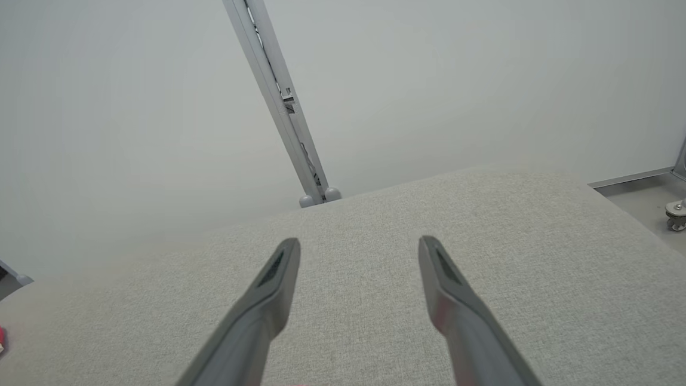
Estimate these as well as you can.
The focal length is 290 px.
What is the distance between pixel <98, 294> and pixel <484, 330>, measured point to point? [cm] 55.7 centimeters
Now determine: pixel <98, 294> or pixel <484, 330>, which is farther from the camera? pixel <98, 294>
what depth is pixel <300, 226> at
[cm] 44.5 centimeters
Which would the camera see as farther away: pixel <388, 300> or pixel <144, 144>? pixel <144, 144>
